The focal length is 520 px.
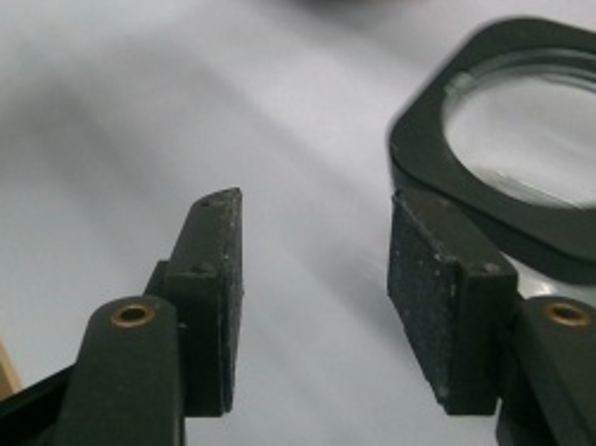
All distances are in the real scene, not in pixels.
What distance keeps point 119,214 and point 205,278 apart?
21.1 cm

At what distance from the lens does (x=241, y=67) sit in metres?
0.307

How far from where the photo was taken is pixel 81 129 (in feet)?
1.020

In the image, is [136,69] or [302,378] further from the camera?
[136,69]

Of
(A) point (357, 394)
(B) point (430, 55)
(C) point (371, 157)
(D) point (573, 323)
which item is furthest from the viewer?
(B) point (430, 55)

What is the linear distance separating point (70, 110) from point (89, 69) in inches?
1.40

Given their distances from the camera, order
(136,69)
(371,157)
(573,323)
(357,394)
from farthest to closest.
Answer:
1. (136,69)
2. (371,157)
3. (357,394)
4. (573,323)

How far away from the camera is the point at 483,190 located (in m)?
0.134

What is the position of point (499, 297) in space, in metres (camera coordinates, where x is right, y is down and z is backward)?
(0.028, 0.010, -0.073)

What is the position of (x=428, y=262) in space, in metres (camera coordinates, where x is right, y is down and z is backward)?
(0.021, 0.006, -0.084)

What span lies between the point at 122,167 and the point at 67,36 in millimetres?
148

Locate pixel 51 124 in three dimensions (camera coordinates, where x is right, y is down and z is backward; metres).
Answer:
(-0.157, -0.063, -0.320)

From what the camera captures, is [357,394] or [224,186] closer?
[357,394]

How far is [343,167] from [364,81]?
0.058 metres

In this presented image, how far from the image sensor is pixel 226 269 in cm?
8.0

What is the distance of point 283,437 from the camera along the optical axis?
19.4cm

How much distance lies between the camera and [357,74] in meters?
0.283

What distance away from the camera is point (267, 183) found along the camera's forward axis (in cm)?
25.8

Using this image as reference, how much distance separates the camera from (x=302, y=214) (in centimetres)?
24.4

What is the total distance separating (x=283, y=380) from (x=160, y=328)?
14.7cm

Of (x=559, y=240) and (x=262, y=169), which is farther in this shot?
(x=262, y=169)

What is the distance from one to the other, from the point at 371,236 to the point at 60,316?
0.502 feet

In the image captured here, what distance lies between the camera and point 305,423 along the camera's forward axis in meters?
0.195
